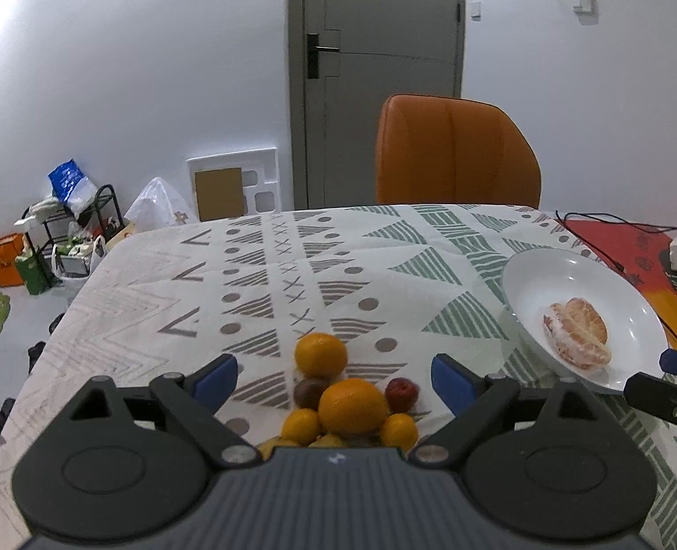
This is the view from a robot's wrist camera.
**Could you estimate how far the spot at pixel (504, 191) is from the camera? Tell me briefly.**
Somewhere near 762 mm.

**nearer the camera? the spot at pixel (337, 74) or the spot at pixel (522, 248)
Tell me briefly.**
Closer: the spot at pixel (522, 248)

**How much distance lies between the spot at pixel (337, 74) and the spot at pixel (522, 248), point to point? Tell me briefly.**
Approximately 1362 mm.

**Camera distance of the spot at pixel (581, 411)? Tell me briefly.**
Roughly 69 mm from the viewpoint.

**Would you say the spot at pixel (329, 264) is behind the spot at pixel (388, 305), depth-wise, from the camera's view?**
yes

**Please report the distance between the lens and the spot at pixel (377, 518). Answer in a sentence.**
It's 42 mm away.

